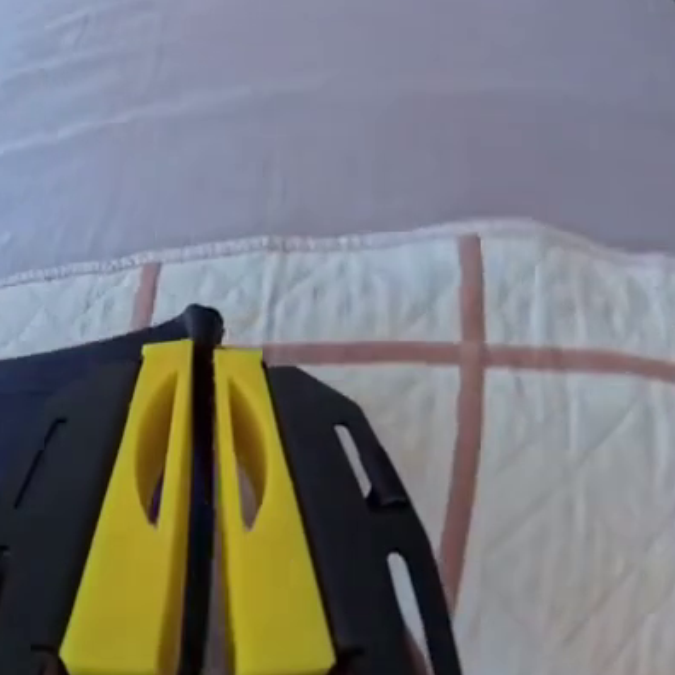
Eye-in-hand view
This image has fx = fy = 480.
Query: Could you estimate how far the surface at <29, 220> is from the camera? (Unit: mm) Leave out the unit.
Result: 308
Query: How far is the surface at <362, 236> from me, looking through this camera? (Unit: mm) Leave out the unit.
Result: 280
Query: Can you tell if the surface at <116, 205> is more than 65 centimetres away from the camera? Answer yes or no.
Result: no
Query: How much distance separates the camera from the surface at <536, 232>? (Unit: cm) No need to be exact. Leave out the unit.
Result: 27
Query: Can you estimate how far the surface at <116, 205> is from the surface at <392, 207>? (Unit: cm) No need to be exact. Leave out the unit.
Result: 19
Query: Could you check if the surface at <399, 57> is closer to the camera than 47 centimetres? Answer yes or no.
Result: yes
